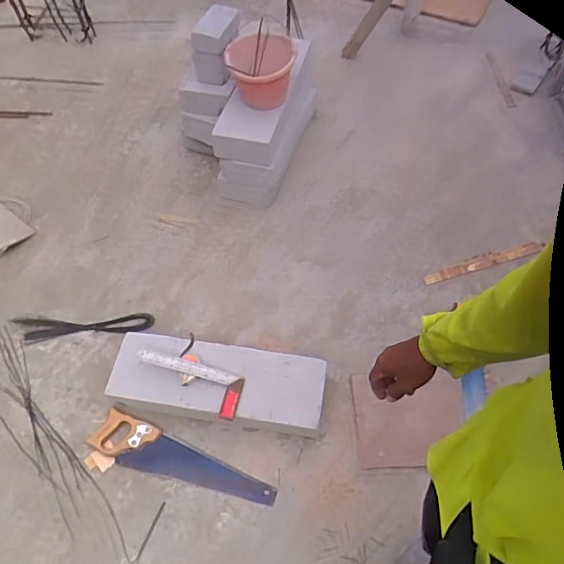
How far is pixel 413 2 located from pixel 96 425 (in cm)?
188.2

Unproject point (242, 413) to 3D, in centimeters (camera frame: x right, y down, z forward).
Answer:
(-10.4, 34.9, 130.0)

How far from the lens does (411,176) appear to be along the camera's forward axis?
70.13 inches

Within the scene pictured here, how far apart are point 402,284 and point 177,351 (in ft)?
2.408

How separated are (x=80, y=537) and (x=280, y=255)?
3.280 ft

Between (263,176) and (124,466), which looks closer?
(124,466)

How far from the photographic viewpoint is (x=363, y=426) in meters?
1.351

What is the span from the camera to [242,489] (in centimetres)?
130.1

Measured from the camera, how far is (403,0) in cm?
182.2

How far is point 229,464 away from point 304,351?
38.9 centimetres

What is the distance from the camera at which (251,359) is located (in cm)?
136.8

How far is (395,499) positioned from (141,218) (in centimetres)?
127.3

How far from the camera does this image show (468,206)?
1.750m

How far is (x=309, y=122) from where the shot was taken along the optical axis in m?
1.776

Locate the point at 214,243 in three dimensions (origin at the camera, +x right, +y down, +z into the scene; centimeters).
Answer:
(-23.8, -13.6, 173.4)

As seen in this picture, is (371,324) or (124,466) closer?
(124,466)

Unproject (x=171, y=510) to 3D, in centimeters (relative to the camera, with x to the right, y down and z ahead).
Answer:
(-29.2, 60.2, 129.3)

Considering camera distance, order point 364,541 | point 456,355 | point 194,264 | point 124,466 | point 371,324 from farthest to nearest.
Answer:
point 194,264 → point 371,324 → point 124,466 → point 364,541 → point 456,355

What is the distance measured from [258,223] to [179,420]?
0.724 metres

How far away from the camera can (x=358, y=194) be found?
1.710 m

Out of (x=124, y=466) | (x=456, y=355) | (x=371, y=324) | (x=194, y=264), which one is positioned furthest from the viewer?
(x=194, y=264)

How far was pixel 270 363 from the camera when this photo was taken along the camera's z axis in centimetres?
136.2

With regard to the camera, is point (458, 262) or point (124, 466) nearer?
point (124, 466)
